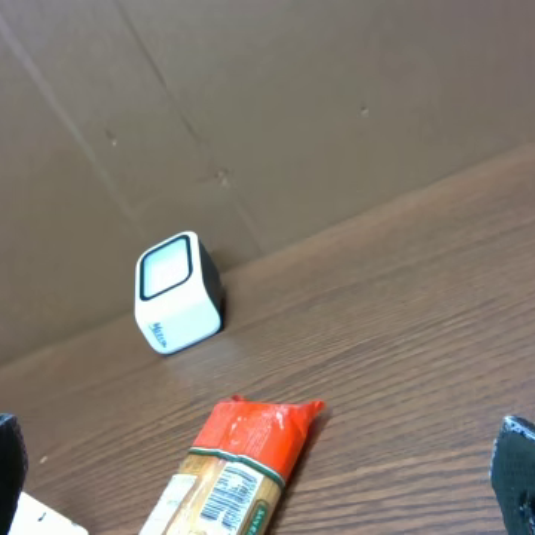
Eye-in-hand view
- the orange-ended packet horizontal side vs hand: left
- the orange-ended packet distance to camera: 29.2 cm
- Camera frame vertical offset sign from the gripper axis for the orange-ended packet: down
